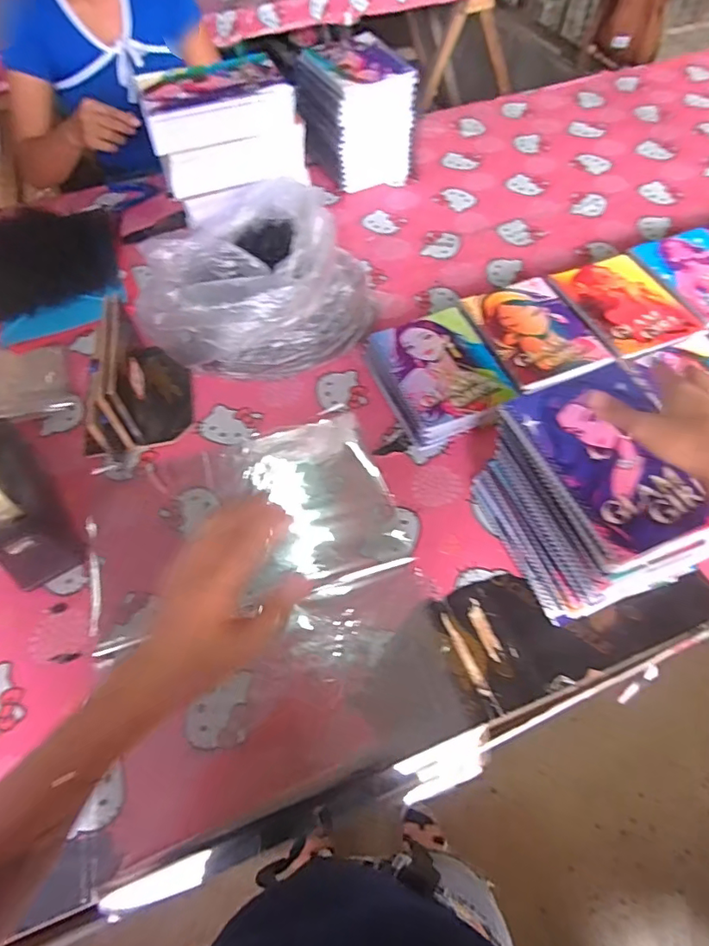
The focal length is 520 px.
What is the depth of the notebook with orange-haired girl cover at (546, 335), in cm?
78.4
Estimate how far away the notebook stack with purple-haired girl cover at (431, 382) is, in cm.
76.3
